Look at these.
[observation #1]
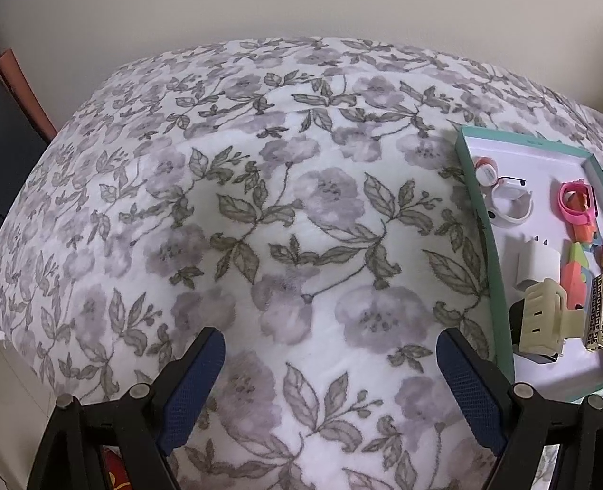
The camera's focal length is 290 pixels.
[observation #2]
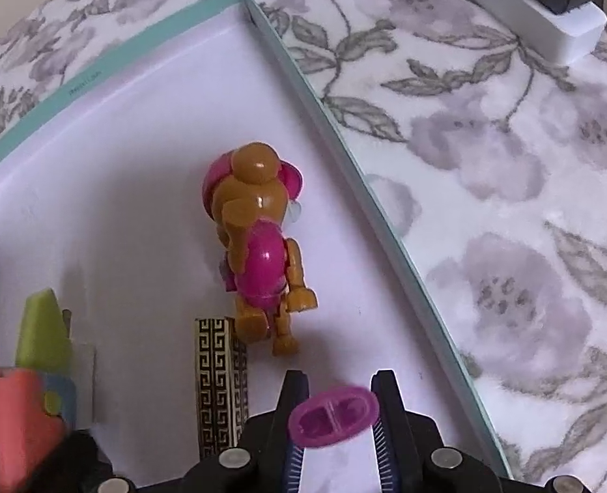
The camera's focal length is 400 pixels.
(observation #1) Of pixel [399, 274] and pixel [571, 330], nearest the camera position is pixel [571, 330].
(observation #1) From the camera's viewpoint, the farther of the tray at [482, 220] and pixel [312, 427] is the tray at [482, 220].
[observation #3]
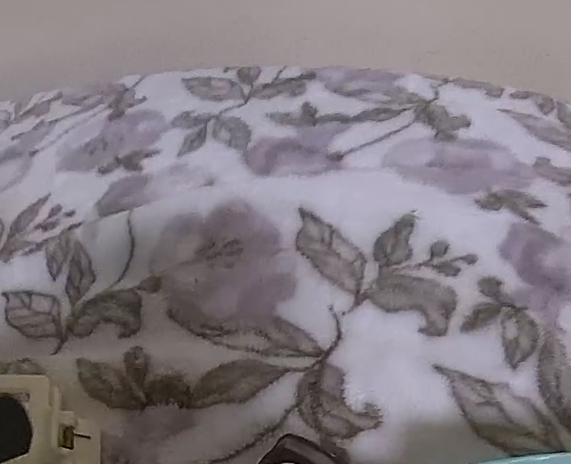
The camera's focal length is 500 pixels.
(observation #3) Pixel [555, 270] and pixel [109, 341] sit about 18.9 cm from each other.
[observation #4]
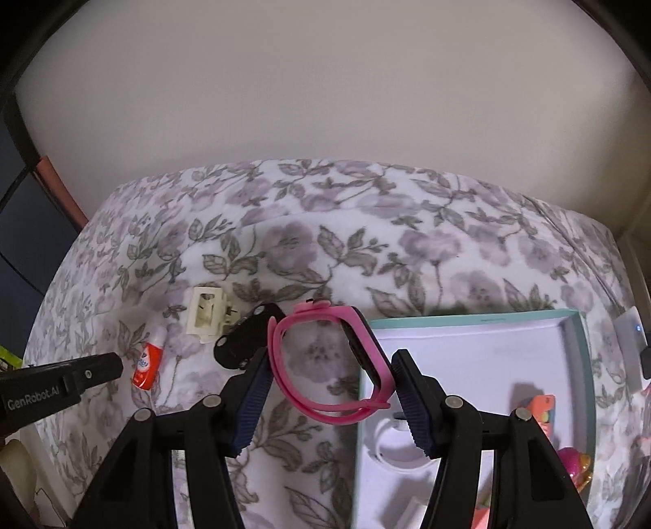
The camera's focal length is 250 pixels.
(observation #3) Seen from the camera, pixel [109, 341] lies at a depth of 19.1 cm.
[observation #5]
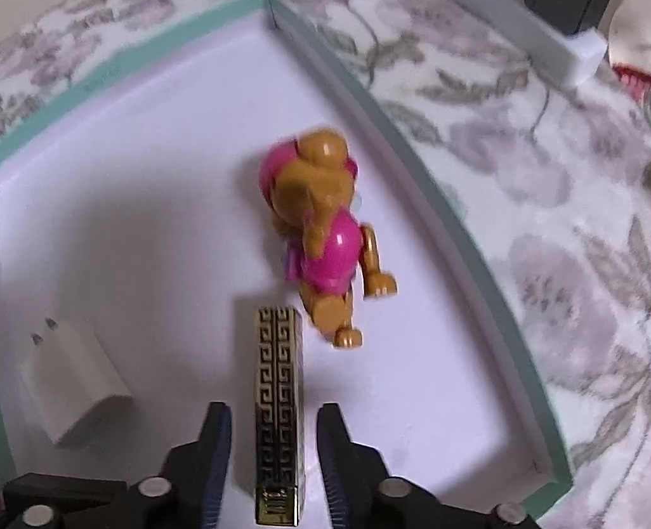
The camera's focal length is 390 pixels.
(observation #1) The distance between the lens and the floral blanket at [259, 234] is 26.6 cm.
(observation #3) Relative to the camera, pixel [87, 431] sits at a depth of 16.1 cm.
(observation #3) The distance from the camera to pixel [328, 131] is 27.4 cm.
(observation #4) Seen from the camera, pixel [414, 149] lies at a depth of 31.1 cm.
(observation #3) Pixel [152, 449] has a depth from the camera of 15.7 cm.
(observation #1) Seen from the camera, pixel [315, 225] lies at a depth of 26.4 cm.
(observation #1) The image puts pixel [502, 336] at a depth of 18.0 cm.
